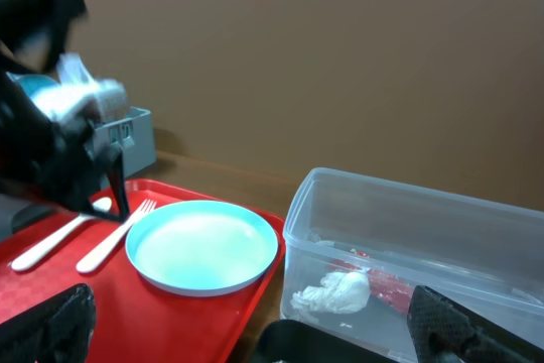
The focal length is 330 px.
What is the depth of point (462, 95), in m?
0.479
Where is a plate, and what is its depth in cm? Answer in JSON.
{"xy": [201, 243], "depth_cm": 41.7}
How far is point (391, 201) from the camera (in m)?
0.403
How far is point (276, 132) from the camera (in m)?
0.608
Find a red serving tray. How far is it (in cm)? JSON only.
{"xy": [157, 326], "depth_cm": 30.2}
